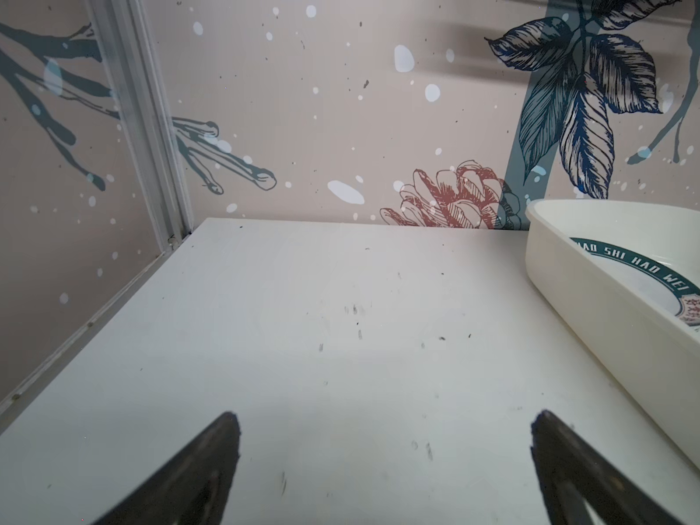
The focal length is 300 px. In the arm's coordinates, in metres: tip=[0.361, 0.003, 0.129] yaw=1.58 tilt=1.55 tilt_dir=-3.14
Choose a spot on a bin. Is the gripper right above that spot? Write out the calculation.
Bin: pixel (603, 318)
Spot straight below the gripper: below the picture
Error right in the picture ≈ 0.208 m
Error up in the picture ≈ 0.148 m
Picture right, in the arm's axes = (cos(yaw), sin(yaw)) = (cos(1.58), sin(1.58)) = (-0.009, 1.000)
Picture up, in the arm's axes = (-sin(yaw), cos(yaw)) = (-1.000, -0.009)
Move = error right × picture right + error up × picture up = 0.208 × (-0.009, 1.000) + 0.148 × (-1.000, -0.009) = (-0.150, 0.207) m
New position = tip + move = (0.361, 0.003) + (-0.150, 0.207) = (0.211, 0.210) m
Distance to move = √((-0.150)² + 0.207²) = 0.256 m
Lined up (within 0.02 m)? 0.256 ≥ 0.02, so no
